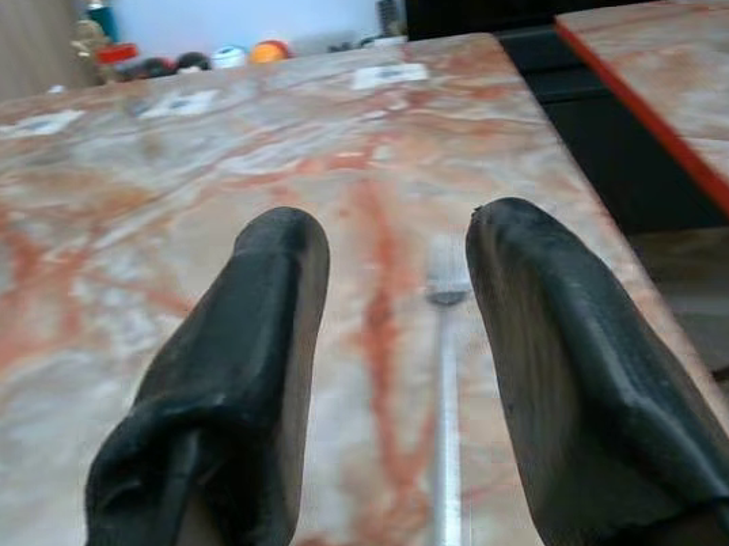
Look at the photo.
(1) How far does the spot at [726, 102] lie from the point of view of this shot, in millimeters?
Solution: 459 millimeters
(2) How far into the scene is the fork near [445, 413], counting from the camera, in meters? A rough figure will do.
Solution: 0.24 meters
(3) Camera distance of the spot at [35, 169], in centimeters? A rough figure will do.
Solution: 64 centimeters
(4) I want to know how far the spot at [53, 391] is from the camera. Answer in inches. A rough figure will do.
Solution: 12 inches
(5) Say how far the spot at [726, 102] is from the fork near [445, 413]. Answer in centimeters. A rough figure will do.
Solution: 41 centimeters
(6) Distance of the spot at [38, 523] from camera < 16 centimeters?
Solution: no
